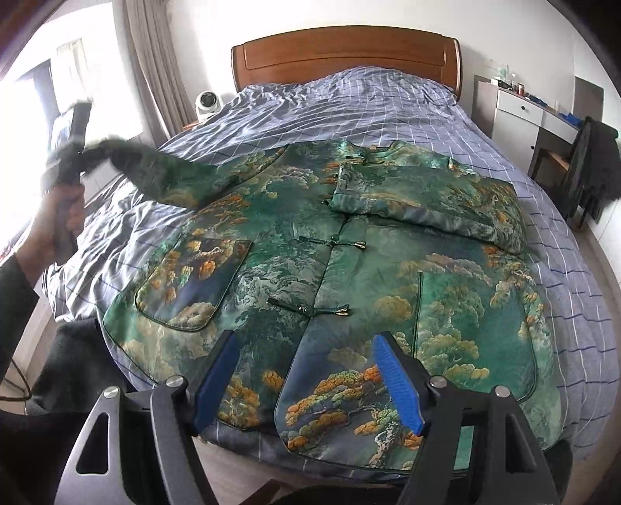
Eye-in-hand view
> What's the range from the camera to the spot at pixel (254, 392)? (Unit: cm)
About 18.7 cm.
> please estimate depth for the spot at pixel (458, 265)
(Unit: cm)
About 23.3 cm.
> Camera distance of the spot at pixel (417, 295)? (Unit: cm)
About 21.4 cm.
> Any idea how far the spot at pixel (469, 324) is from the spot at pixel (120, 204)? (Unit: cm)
About 81.9 cm.
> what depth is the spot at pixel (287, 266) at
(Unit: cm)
About 26.0 cm.
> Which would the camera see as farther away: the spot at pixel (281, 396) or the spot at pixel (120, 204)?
The spot at pixel (120, 204).
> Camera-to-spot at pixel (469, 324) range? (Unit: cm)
About 18.3 cm.
